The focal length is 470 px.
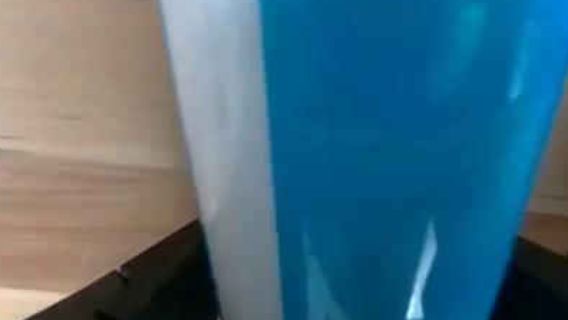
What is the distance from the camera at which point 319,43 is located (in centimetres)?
4.8

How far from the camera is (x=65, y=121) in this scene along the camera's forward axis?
8.7 cm

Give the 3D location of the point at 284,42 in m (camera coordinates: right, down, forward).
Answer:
(0.000, -0.013, 0.049)

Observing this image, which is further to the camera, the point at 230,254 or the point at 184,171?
the point at 184,171

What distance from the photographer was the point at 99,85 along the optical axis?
8.3cm

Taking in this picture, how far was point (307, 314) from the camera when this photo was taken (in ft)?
0.22

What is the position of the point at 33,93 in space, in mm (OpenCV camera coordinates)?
(-45, -12, 83)

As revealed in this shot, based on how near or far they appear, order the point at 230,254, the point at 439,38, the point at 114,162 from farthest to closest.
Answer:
the point at 114,162 → the point at 230,254 → the point at 439,38

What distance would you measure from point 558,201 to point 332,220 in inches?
2.95

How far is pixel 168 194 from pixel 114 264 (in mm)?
26

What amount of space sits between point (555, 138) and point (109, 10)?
90 millimetres

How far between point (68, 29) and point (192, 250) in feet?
0.14

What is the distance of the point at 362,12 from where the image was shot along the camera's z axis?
0.05m

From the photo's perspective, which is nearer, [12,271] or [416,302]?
[416,302]

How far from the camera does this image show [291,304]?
0.07m

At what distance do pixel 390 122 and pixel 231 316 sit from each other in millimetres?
44

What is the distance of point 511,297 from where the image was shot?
0.08m

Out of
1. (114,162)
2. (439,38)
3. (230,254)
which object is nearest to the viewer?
(439,38)

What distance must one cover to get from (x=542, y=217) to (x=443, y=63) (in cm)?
7.9

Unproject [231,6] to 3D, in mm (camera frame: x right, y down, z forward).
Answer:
(-6, -16, 49)

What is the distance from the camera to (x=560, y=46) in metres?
0.05

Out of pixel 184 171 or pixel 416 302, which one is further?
pixel 184 171

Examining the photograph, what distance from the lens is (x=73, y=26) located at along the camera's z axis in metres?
0.08
